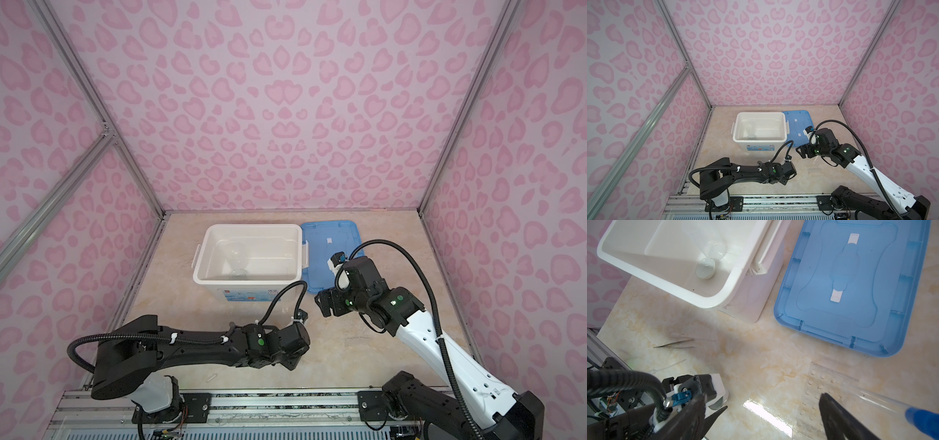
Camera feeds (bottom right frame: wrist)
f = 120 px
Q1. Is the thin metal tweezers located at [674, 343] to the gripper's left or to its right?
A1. left

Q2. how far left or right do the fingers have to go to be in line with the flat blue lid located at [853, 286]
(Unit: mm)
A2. right by 201 millimeters

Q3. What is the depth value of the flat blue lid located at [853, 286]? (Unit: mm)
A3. roughly 264 millimeters

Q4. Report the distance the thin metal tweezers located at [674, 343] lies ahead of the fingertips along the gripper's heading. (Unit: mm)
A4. roughly 246 millimeters

